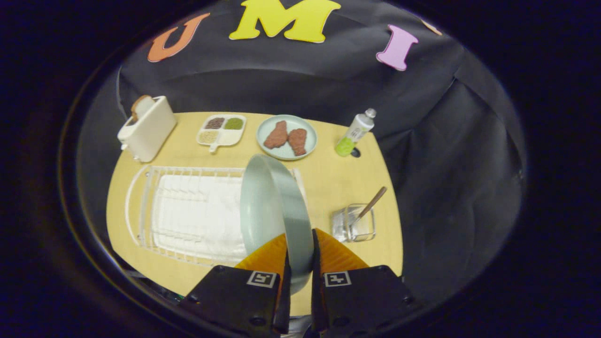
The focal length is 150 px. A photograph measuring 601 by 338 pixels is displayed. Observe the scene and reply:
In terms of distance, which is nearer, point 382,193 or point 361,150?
point 382,193

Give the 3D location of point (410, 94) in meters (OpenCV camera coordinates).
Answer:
(0.523, -0.449, 0.499)

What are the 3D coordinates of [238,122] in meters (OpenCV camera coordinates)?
(-0.247, -0.220, 0.499)

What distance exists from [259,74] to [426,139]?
90.5 cm

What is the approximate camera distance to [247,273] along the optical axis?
0.062 m

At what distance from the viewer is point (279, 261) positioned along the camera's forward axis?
0.284 ft

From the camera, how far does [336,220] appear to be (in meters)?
0.367

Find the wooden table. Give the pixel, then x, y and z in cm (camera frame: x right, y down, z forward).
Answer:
[338,178], at (10.6, 1.9, 47.3)

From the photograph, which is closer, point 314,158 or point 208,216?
point 208,216

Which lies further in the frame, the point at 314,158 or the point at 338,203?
the point at 314,158

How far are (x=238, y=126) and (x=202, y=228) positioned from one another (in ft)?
1.340

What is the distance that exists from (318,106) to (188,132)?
56.6 cm

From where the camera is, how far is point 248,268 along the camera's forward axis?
0.074m

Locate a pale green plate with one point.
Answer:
(267,206)

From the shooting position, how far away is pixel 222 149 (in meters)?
0.426

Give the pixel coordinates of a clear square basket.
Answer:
(353, 224)

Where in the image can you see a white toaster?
[148,127]

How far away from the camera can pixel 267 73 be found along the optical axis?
0.437m

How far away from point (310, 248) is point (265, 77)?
61.9 centimetres

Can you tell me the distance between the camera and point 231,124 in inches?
19.07

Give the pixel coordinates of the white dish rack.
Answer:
[188,211]

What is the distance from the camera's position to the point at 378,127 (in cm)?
74.2

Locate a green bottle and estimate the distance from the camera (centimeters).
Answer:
(355, 132), 40.8 centimeters
